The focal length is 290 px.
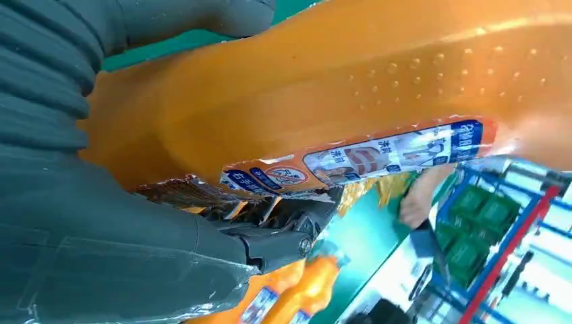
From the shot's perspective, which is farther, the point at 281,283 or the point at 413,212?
the point at 413,212

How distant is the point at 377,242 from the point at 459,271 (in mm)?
2133

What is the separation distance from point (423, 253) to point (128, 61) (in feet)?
3.244

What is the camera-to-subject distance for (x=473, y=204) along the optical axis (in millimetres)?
2654

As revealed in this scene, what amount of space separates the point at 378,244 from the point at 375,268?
100 millimetres

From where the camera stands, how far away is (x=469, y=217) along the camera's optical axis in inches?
102.24

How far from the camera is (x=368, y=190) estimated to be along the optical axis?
0.567m

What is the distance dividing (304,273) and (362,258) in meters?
0.265

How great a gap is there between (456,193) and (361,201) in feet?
8.695

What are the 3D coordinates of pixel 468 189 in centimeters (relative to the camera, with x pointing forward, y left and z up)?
(275.4, -173.8, -24.0)

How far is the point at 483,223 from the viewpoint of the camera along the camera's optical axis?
2.525 metres

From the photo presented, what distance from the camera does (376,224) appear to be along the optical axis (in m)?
0.662

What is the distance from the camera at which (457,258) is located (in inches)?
94.53

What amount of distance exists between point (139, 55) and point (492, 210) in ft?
10.115

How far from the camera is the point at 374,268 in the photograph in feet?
2.492

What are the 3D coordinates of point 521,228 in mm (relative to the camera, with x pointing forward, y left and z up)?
(2289, -1873, -511)

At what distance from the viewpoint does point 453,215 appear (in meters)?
2.704

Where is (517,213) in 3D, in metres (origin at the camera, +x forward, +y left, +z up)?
(2.502, -2.012, -0.430)

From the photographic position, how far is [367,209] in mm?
604
